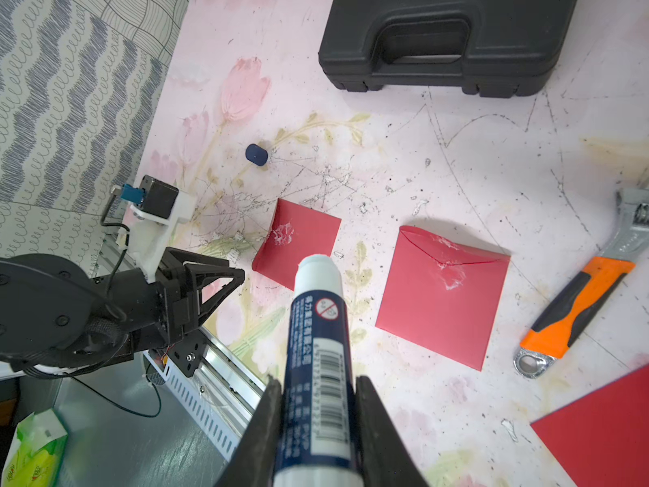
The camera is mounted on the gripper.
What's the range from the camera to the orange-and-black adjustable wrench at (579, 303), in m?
0.236 m
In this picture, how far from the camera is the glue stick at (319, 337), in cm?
9.7 cm
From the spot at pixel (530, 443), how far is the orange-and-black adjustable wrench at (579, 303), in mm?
126 mm
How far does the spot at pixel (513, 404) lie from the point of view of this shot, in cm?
26.3 cm
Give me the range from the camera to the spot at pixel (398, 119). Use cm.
33.3 cm
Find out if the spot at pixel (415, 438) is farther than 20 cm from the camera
yes
